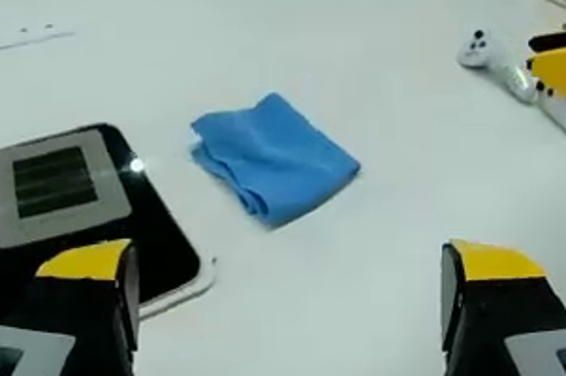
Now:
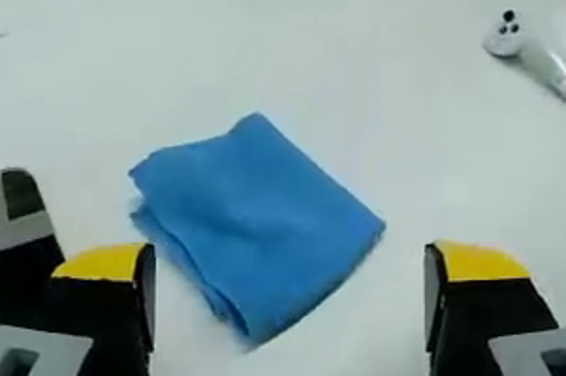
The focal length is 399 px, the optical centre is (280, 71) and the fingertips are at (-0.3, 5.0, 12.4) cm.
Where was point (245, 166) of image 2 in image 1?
[269, 125]
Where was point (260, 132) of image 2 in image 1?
[278, 105]
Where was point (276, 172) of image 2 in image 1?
[289, 129]
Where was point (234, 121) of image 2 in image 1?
[259, 97]
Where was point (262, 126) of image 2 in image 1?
[279, 102]
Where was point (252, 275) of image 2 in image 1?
[273, 185]
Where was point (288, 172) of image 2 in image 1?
[297, 130]
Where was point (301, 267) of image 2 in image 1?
[305, 184]
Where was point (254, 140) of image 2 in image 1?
[275, 109]
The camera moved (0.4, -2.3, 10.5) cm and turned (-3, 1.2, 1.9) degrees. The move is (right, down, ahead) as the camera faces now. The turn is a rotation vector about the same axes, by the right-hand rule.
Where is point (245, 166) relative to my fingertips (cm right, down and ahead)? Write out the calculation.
Match in image 1: (269, 125)
Lens distortion: small
With the camera's turn undone = (269, 125) rotated by (3, -1.2, -1.9) degrees = (262, 104)
Shift in y = 104 - 166 = -62 px
Pixels from centre = 104 - 71 = 33 px
Depth = (focal length · move down - pixels from centre · move ahead) / shift = (399 · (-2.3) - 33 · 10.5) / (-62) = (-917.7 - 346.5) / (-62) = -1264.2 / (-62) = 20.4 cm
Right of the camera = (x - centre x) · depth / focal length = (245 - 280) · 20.4 / 399 = -1.8 cm
Down from the camera = (y - centre y) · depth / focal length = (166 - 71) · 20.4 / 399 = 4.9 cm
From the fingertips = (right, down, depth) - fingertips = (-1.8, 4.9, 20.4) - (-0.3, 5.0, 12.4) = (-1.5, -0.1, 8.0) cm
If I closed now, would that point be between the fingertips? no
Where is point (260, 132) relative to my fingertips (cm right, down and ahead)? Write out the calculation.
Match in image 1: (278, 105)
Lens distortion: small
With the camera's turn undone = (278, 105) rotated by (3, -1.2, -1.9) degrees = (270, 84)
Shift in y = 84 - 132 = -48 px
Pixels from centre = 84 - 71 = 13 px
Depth = (focal length · move down - pixels from centre · move ahead) / shift = (399 · (-2.3) - 13 · 10.5) / (-48) = (-917.7 - 136.5) / (-48) = -1054.2 / (-48) = 22.0 cm
Right of the camera = (x - centre x) · depth / focal length = (260 - 280) · 22.0 / 399 = -1.1 cm
Down from the camera = (y - centre y) · depth / focal length = (132 - 71) · 22.0 / 399 = 3.4 cm
From the fingertips = (right, down, depth) - fingertips = (-1.1, 3.4, 22.0) - (-0.3, 5.0, 12.4) = (-0.8, -1.6, 9.6) cm
If I closed now, would that point be between the fingertips? no
